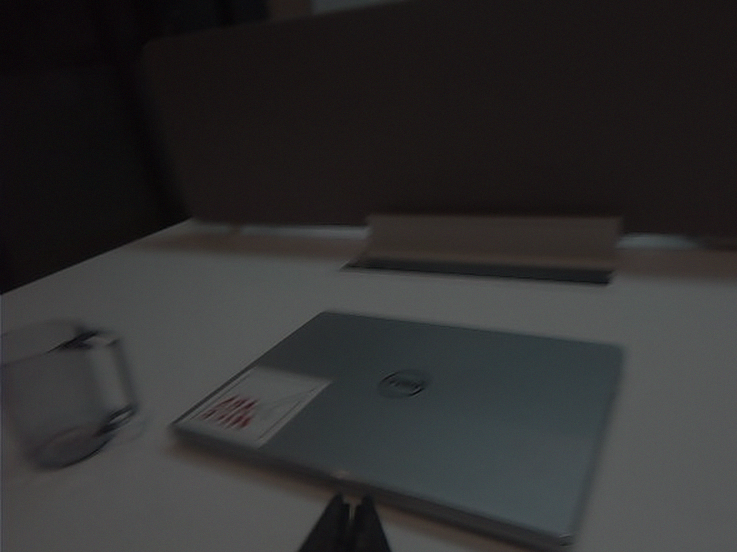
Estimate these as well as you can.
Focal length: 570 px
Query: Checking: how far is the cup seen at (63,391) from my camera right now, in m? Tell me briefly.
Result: The distance from the camera to the cup seen at (63,391) is 0.442 m.
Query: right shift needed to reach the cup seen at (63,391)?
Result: No
